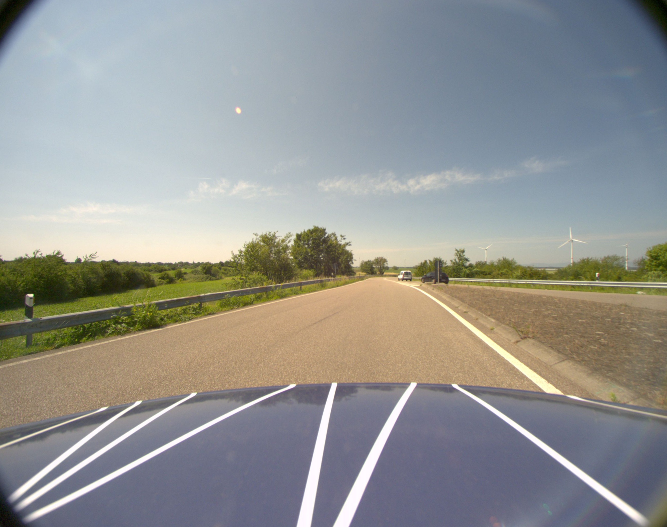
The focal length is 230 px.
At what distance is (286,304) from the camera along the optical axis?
1089 cm

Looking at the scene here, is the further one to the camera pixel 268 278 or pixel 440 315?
pixel 268 278

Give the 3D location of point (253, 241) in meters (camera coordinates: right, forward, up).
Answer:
(-7.28, 21.01, 2.20)

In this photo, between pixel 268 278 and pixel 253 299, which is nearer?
pixel 253 299

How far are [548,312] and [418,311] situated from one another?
3.60 m

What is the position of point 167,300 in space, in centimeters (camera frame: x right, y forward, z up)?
(-2979, 4174, -617)

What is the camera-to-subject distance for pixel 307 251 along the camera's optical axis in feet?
104

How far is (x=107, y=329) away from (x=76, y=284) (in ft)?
193

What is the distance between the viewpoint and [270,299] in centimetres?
1186

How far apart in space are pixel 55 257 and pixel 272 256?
46.0m

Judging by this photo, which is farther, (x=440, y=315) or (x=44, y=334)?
(x=440, y=315)

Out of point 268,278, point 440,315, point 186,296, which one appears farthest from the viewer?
point 186,296

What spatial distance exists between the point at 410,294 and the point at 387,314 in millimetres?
6138

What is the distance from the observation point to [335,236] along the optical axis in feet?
129

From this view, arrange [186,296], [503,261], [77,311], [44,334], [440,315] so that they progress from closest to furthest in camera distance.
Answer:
[44,334]
[440,315]
[77,311]
[186,296]
[503,261]

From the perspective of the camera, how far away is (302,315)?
8.08 metres

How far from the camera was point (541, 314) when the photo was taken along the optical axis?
22.2 ft

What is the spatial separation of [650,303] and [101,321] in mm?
18450

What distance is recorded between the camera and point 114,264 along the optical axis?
2128 inches

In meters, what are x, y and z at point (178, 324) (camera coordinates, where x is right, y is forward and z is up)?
(-4.69, 7.05, -1.76)

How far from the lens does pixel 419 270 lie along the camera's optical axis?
53.4 m

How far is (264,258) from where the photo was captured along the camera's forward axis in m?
20.1

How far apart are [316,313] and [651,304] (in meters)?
12.5
